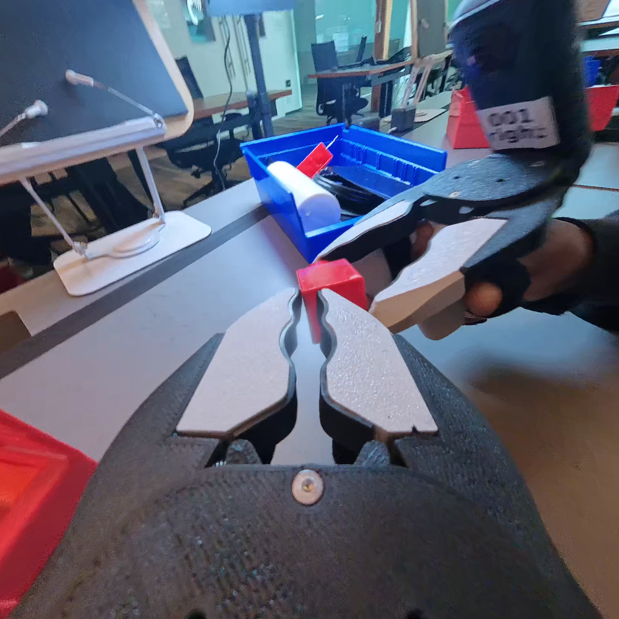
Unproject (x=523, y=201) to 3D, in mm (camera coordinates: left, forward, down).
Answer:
(-112, 135, -56)

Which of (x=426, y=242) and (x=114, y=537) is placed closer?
(x=114, y=537)

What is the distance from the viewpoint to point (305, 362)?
24.8 cm

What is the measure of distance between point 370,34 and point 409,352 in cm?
648.8

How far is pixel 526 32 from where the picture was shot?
112mm

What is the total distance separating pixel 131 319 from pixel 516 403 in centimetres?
40.0

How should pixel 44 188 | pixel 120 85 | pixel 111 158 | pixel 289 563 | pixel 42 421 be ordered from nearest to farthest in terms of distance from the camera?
pixel 289 563, pixel 42 421, pixel 120 85, pixel 44 188, pixel 111 158

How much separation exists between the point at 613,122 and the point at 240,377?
0.99 m

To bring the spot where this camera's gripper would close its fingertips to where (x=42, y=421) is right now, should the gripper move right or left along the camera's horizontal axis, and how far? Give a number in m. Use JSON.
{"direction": "left", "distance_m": 0.237}

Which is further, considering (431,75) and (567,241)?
(431,75)

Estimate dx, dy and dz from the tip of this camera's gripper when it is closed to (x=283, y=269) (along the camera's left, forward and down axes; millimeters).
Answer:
(36, 217, -47)

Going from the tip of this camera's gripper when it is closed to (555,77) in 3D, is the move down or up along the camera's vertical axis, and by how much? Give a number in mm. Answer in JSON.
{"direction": "up", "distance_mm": 99}

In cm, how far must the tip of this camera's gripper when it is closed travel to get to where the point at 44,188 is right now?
166.0

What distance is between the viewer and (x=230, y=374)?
0.258 ft

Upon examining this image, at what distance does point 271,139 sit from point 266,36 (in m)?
6.06

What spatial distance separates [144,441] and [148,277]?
1.259 ft

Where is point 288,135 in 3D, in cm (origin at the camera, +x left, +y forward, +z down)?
(4.1, 49.6, -33.1)

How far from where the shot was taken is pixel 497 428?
190mm

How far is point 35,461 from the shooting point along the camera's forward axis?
16.9 cm

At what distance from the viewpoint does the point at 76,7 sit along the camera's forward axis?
0.30 m

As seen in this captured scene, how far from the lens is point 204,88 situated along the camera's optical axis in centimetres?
413.0

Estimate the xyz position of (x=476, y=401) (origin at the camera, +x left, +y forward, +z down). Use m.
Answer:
(-0.132, 0.206, 0.073)

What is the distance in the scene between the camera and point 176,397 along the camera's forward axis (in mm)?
71

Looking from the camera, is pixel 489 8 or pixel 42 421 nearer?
pixel 489 8

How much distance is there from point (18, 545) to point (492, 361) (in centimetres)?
33.3

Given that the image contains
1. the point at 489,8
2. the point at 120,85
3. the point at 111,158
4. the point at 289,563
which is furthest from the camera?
the point at 111,158

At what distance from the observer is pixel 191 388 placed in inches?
2.91
